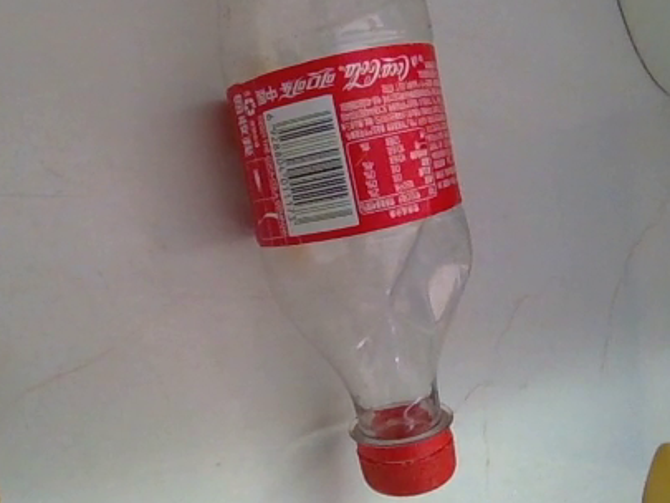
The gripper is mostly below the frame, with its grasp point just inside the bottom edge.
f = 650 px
<question>How far ahead of the fingertips is the red-labelled bottle at column 348, row 172, measured along the gripper's pointing direction in centimetres?</question>
<answer>9.0 cm</answer>
<question>Shift needed to aim at the red-labelled bottle at column 348, row 172, excluding any forward motion in centimetres?</question>
<answer>Right 0.8 cm, up 1.4 cm</answer>
